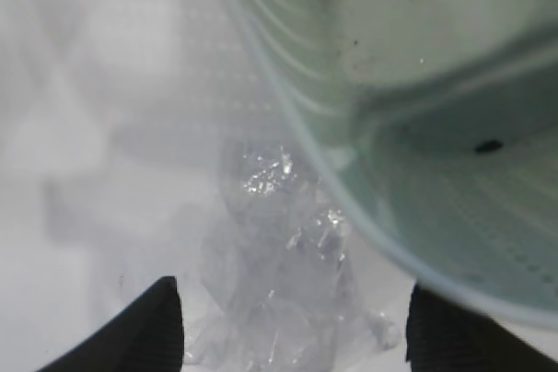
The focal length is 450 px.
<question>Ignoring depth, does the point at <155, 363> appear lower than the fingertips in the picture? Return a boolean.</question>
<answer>True.</answer>
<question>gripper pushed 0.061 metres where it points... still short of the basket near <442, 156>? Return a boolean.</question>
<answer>false</answer>
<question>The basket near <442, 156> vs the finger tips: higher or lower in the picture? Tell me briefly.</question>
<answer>In the picture, the basket near <442, 156> appears higher than the finger tips.</answer>
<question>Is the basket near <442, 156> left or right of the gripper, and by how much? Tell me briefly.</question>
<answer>0.047 metres right.</answer>
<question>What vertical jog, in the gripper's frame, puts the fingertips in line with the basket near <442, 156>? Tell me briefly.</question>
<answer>It's 0.025 metres up.</answer>
